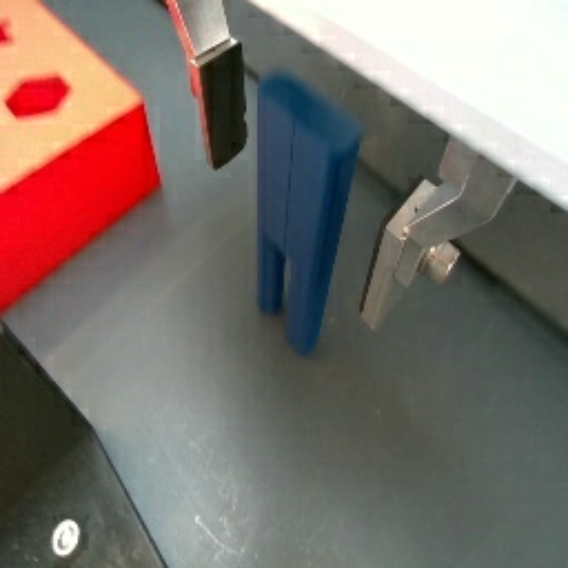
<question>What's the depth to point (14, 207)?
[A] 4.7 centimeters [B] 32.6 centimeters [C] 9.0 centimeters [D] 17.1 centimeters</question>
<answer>D</answer>
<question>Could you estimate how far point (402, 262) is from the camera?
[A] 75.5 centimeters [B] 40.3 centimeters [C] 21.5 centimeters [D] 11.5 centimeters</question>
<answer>D</answer>
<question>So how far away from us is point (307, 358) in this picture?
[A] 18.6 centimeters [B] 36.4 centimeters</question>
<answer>A</answer>
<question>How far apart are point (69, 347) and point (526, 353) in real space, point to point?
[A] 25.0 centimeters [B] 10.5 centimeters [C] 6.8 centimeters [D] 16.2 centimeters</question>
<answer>A</answer>
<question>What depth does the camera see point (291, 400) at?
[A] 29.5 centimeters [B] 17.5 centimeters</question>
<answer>B</answer>
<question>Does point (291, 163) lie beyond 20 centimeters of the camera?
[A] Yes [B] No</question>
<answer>B</answer>
